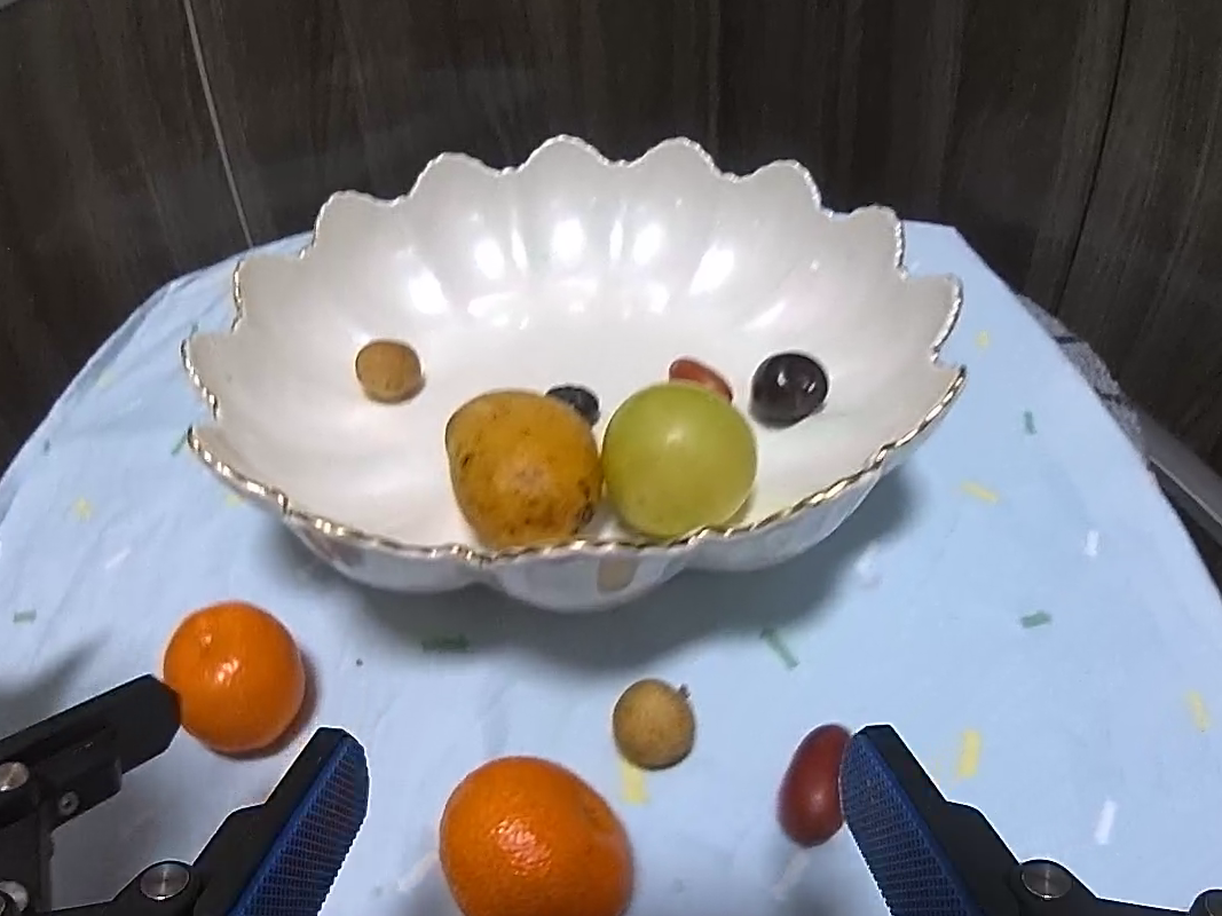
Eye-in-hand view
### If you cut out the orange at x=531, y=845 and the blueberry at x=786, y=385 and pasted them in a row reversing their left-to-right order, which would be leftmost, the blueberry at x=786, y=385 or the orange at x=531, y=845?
The blueberry.

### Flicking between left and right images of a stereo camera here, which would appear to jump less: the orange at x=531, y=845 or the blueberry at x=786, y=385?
The blueberry.

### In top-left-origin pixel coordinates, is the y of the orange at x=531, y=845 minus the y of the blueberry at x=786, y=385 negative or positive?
Positive.

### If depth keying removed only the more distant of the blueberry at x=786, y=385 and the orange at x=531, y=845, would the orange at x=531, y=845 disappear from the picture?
No.

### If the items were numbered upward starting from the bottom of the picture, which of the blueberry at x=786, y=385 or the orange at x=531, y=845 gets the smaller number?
The orange.

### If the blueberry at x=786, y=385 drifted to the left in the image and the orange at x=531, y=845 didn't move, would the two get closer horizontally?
Yes.

